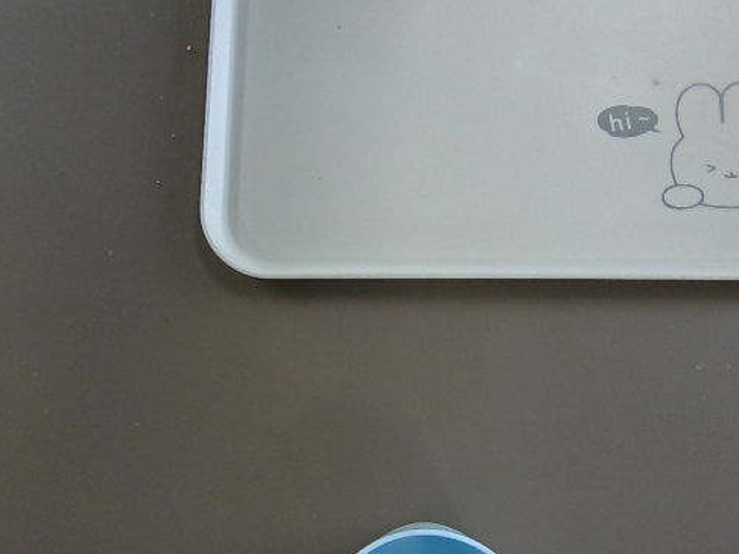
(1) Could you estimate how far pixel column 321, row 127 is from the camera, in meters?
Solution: It's roughly 0.350m from the lens.
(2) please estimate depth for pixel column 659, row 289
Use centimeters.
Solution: About 32.5cm.
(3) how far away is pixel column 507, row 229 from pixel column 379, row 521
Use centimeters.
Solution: My estimate is 14.7cm.
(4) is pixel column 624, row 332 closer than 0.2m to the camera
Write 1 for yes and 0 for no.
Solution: 0
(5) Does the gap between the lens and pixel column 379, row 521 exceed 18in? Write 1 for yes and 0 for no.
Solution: 0
